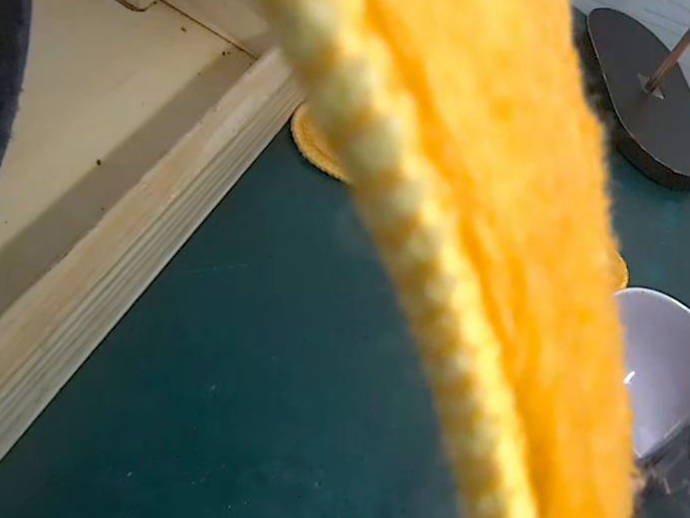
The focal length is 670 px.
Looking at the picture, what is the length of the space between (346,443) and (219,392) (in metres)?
0.058

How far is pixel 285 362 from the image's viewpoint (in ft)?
1.142

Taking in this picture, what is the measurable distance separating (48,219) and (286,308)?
0.337 ft

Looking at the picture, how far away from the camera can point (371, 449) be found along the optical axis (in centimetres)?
33.3

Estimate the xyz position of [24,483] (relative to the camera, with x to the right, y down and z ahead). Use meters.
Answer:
(-0.106, 0.075, 0.294)

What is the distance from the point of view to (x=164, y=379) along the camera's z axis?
329mm

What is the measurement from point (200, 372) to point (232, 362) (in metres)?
0.014

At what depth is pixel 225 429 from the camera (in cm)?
32.3

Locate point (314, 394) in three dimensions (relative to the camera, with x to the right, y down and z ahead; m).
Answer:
(-0.011, 0.060, 0.342)

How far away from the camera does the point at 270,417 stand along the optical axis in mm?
331

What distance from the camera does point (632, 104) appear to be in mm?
556

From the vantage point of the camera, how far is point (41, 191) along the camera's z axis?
36.2cm

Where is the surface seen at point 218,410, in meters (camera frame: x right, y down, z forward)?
(-0.049, 0.061, 0.327)

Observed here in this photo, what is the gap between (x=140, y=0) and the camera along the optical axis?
445 millimetres

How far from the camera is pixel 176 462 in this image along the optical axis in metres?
0.310
